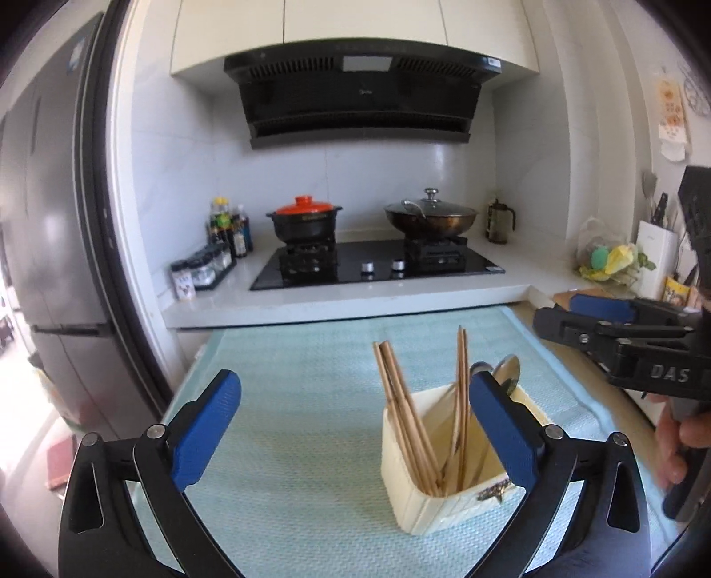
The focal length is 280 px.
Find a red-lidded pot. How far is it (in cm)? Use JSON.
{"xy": [305, 221], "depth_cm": 78.7}
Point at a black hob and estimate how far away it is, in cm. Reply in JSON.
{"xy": [381, 255], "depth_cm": 92.3}
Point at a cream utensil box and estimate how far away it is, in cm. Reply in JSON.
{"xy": [418, 512], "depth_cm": 18.1}
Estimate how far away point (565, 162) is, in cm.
61.5
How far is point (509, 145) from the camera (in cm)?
90.6
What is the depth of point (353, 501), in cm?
26.5
